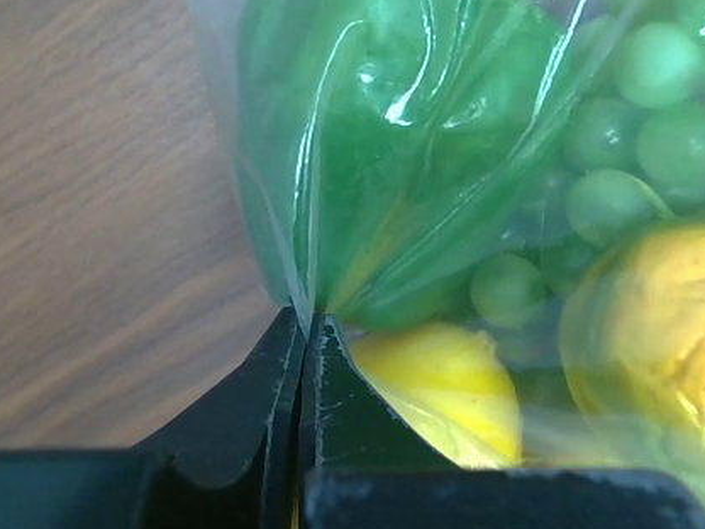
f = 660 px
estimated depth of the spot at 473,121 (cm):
13
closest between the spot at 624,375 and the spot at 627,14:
spot at 624,375
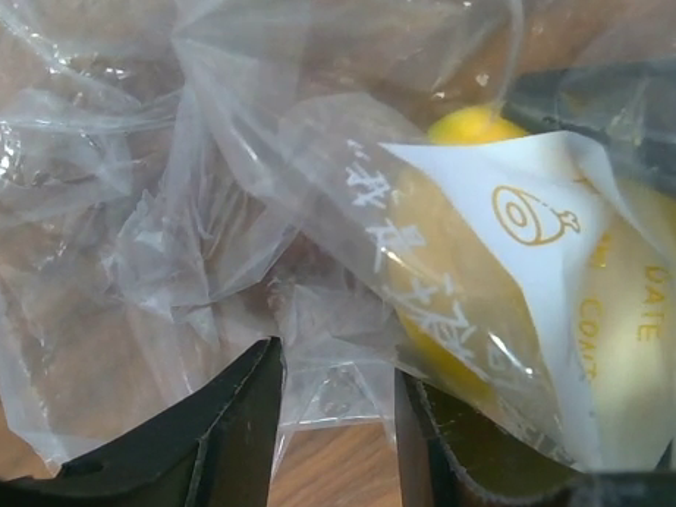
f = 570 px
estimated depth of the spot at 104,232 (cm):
15
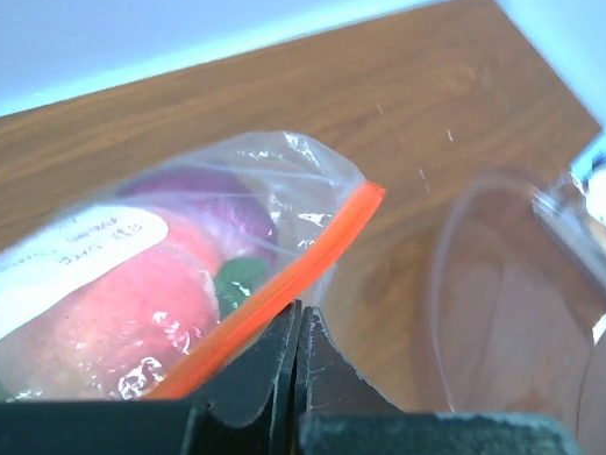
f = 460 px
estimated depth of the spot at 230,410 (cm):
7
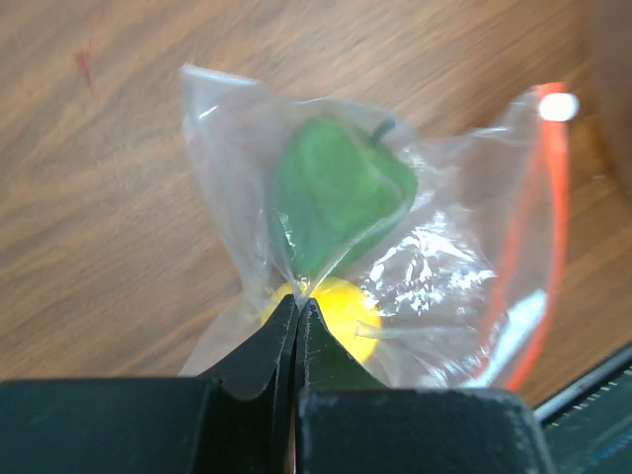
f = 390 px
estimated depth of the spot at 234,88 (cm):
24
